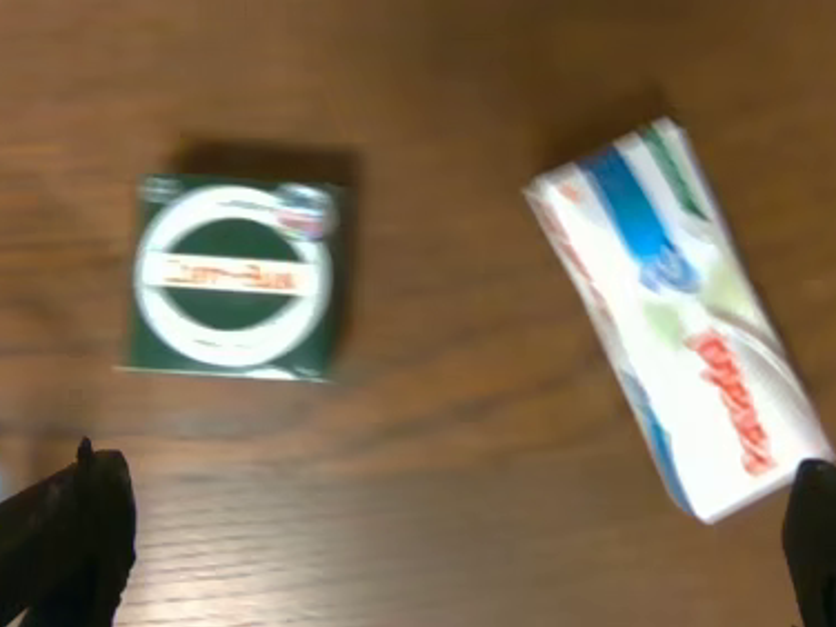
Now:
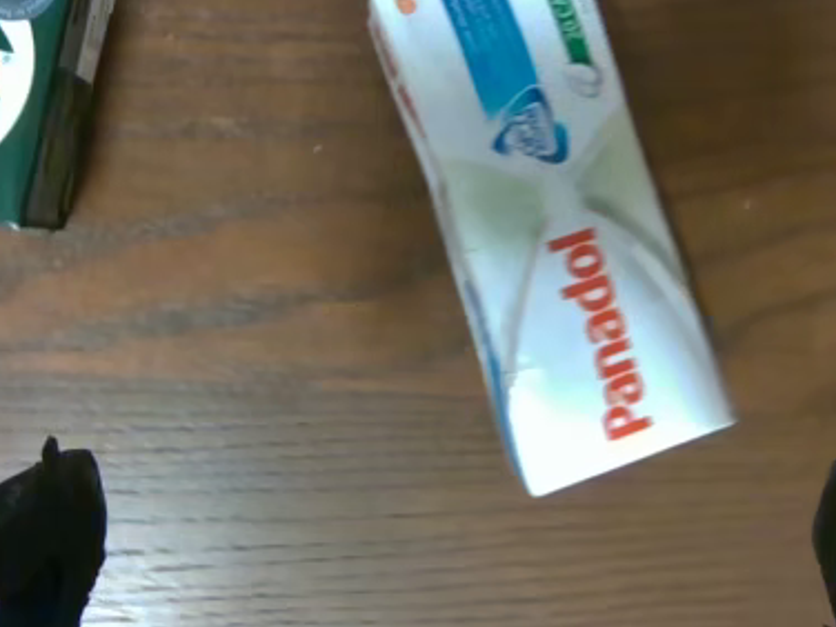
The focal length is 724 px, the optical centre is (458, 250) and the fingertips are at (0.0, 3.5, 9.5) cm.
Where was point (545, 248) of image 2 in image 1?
[685, 347]
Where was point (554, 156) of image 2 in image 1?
[685, 285]
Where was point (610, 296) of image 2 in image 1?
[734, 374]
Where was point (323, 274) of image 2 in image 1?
[516, 378]
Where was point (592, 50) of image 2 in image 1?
[700, 204]
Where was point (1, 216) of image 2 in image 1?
[308, 374]
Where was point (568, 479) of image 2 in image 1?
[722, 505]
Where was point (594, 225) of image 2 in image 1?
[717, 327]
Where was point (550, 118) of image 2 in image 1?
[678, 258]
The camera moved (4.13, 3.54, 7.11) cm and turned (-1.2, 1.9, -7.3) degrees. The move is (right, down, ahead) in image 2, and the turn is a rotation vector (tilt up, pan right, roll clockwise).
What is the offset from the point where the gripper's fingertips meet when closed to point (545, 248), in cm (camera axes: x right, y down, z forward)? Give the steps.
In image 1: (685, 347)
Lens distortion: small
With the camera's turn undone = (685, 347) rotated by (1.2, -1.9, 7.3) degrees = (645, 357)
Parallax in y = 357 − 248 = 109 px
Pixels from centre = 357 − 250 = 107 px
Depth = (focal length × move down − pixels from centre × move ahead) / parallax = (724 × 3.54 − 107 × 7.11) / 109 = (2562.96 − 760.77) / 109 = 1802.19 / 109 = 16.5 cm
Right of the camera = (x − centre x) × depth / focal length = (545 − 458) × 16.5 / 724 = 2.0 cm
Down from the camera = (y − centre y) × depth / focal length = (248 − 250) × 16.5 / 724 = 0.0 cm
Offset = (right, down, depth) − fingertips = (2.0, 0.0, 16.5) − (0.0, 3.5, 9.5) = (2.0, -3.5, 7.0) cm
Between the fingers? no
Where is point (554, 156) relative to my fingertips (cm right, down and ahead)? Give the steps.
In image 1: (685, 285)
Lens distortion: small
With the camera's turn undone = (685, 285) rotated by (1.2, -1.9, 7.3) degrees = (653, 296)
Parallax in y = 296 − 156 = 140 px
Pixels from centre = 296 − 250 = 46 px
Depth = (focal length × move down − pixels from centre × move ahead) / parallax = (724 × 3.54 − 46 × 7.11) / 140 = (2562.96 − 327.06) / 140 = 2235.9 / 140 = 16.0 cm
Right of the camera = (x − centre x) × depth / focal length = (554 − 458) × 16.0 / 724 = 2.1 cm
Down from the camera = (y − centre y) × depth / focal length = (156 − 250) × 16.0 / 724 = -2.1 cm
Offset = (right, down, depth) − fingertips = (2.1, -2.1, 16.0) − (0.0, 3.5, 9.5) = (2.1, -5.6, 6.5) cm
Between the fingers? no
